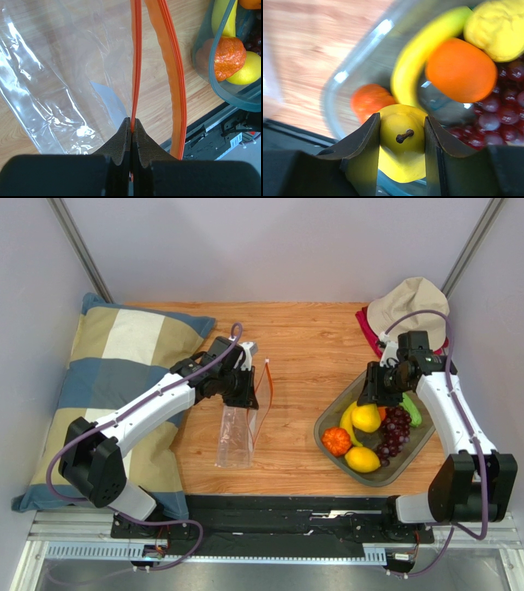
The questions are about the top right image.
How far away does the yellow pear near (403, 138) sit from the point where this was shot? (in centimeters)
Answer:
12.0 centimeters
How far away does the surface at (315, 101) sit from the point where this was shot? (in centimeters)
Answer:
37.2 centimeters
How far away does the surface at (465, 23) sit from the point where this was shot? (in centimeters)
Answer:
18.8 centimeters
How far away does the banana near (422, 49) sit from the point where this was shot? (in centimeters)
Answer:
20.6 centimeters
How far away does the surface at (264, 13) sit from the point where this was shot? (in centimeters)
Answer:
31.7 centimeters
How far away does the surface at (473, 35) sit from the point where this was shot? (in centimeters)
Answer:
16.4 centimeters
